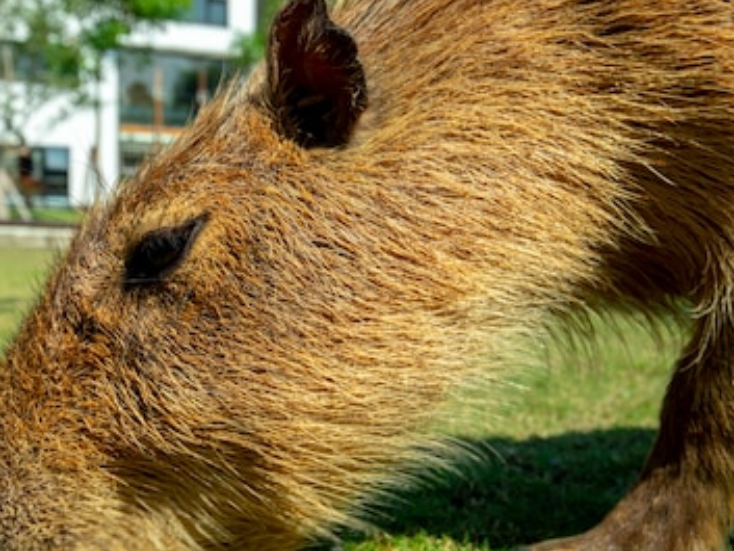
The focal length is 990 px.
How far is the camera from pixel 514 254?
2114mm

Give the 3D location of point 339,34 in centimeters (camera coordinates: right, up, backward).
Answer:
(-6, 49, -202)

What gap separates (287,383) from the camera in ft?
6.36

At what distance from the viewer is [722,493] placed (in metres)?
2.33

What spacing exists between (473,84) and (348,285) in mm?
546

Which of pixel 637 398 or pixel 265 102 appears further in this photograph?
pixel 637 398

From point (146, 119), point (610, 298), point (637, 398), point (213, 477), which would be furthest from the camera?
point (146, 119)

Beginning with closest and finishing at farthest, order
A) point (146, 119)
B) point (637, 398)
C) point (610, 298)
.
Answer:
point (610, 298) → point (637, 398) → point (146, 119)

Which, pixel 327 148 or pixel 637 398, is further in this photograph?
pixel 637 398

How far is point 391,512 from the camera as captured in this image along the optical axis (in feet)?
9.56

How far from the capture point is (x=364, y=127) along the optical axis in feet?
7.03

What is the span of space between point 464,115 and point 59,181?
28592 millimetres

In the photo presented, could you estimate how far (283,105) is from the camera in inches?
83.8

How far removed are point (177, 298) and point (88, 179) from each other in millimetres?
699

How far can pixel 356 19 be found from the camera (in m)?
2.42

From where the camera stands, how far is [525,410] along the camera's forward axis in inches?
181

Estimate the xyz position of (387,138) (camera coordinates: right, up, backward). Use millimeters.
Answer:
(43, 293, -2123)

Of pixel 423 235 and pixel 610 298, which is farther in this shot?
pixel 610 298

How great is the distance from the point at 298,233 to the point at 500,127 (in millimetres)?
506

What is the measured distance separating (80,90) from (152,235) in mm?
22750

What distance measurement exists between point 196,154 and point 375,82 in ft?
1.41

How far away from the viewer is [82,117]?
1276 inches

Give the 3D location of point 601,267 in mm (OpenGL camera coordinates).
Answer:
(550, 19, -2350)
